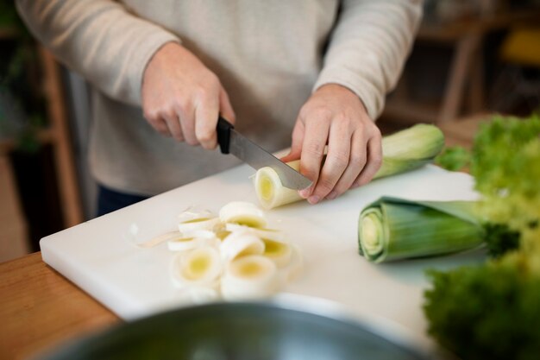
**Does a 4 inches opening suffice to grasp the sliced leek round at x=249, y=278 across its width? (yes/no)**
Yes

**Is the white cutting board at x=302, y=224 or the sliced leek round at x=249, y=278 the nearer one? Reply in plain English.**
In the depth comparison of the white cutting board at x=302, y=224 and the sliced leek round at x=249, y=278, the closer one is the sliced leek round.

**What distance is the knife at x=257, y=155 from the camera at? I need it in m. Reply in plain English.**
The z-distance from the camera to the knife at x=257, y=155 is 0.97 metres.

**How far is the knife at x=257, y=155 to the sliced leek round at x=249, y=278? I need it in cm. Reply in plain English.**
Taking depth into account, the knife at x=257, y=155 and the sliced leek round at x=249, y=278 are 21 centimetres apart.

